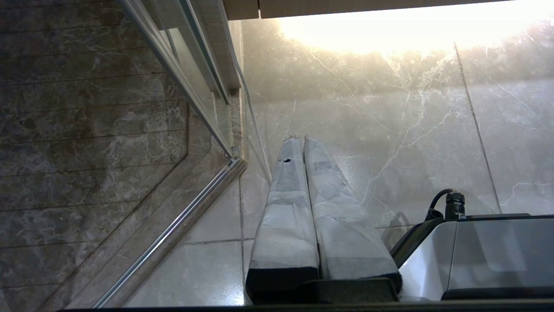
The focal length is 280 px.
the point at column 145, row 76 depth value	25.9in
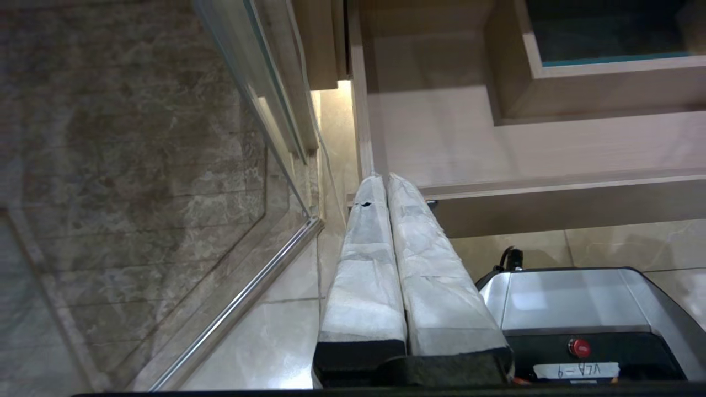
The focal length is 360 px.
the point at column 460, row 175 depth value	22.5in
